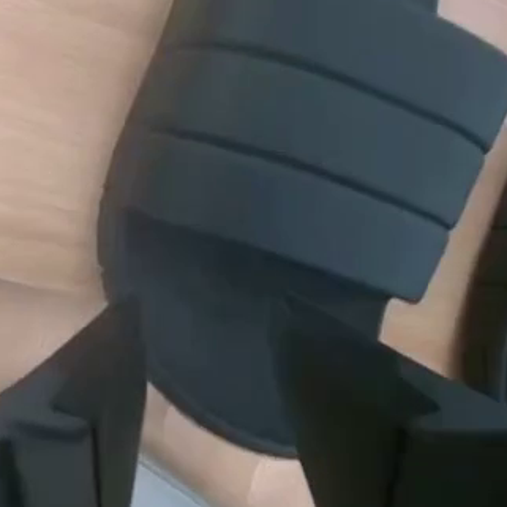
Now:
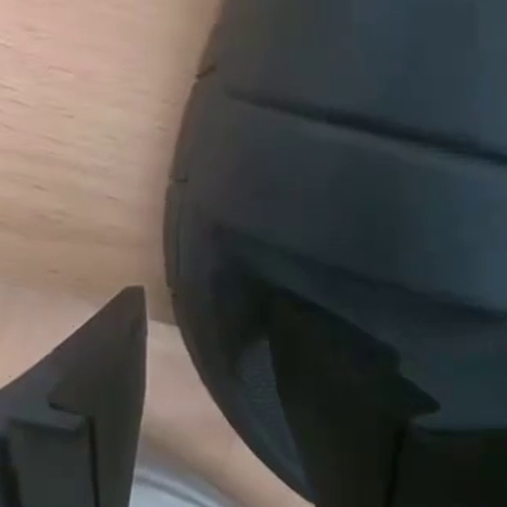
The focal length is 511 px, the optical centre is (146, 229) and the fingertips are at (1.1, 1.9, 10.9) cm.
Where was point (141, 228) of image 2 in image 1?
[81, 231]
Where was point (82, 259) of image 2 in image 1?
[39, 253]
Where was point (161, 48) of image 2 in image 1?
[98, 107]
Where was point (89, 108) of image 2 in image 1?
[44, 147]
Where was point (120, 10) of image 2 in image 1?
[69, 81]
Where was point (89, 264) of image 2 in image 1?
[44, 258]
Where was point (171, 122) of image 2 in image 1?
[104, 158]
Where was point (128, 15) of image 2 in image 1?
[75, 84]
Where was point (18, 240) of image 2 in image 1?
out of view
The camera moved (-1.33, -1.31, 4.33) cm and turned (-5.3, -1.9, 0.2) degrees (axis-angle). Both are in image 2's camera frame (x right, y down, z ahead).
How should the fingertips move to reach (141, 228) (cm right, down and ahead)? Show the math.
In image 1: (81, 231)
Lens distortion: small
With the camera's turn undone = (81, 231) rotated by (5.3, 1.9, -0.2) degrees = (98, 184)
Disparity in y = 184 − 228 = -44 px
Pixels from centre = 184 − 229 = -45 px
Depth = (focal length × move down − pixels from centre × move ahead) ÷ disparity = (511 × (-1.31) − (-45) × 4.33) ÷ (-44) = (-669.41 − (-194.85)) ÷ (-44) = -474.56 ÷ (-44) = 10.8 cm
Right of the camera = (x − centre x) × depth ÷ focal length = (141 − 146) × 10.8 ÷ 511 = -0.1 cm
Down from the camera = (y − centre y) × depth ÷ focal length = (228 − 229) × 10.8 ÷ 511 = 0.0 cm
Offset = (right, down, depth) − fingertips = (-0.1, 0.0, 10.8) − (1.1, 1.9, 10.9) = (-1.2, -1.9, -0.1) cm
Between the fingers? no
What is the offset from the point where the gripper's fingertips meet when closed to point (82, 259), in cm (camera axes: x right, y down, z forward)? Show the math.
In image 1: (39, 253)
Lens distortion: small
With the camera's turn undone = (39, 253) rotated by (5.3, 1.9, -0.2) degrees = (57, 206)
Disparity in y = 206 − 259 = -53 px
Pixels from centre = 206 − 229 = -23 px
Depth = (focal length × move down − pixels from centre × move ahead) ÷ disparity = (511 × (-1.31) − (-23) × 4.33) ÷ (-53) = (-669.41 − (-99.59)) ÷ (-53) = -569.82 ÷ (-53) = 10.8 cm
Right of the camera = (x − centre x) × depth ÷ focal length = (82 − 146) × 10.8 ÷ 511 = -1.4 cm
Down from the camera = (y − centre y) × depth ÷ focal length = (259 − 229) × 10.8 ÷ 511 = 0.6 cm
Offset = (right, down, depth) − fingertips = (-1.4, 0.6, 10.8) − (1.1, 1.9, 10.9) = (-2.5, -1.3, -0.1) cm
Between the fingers? maybe
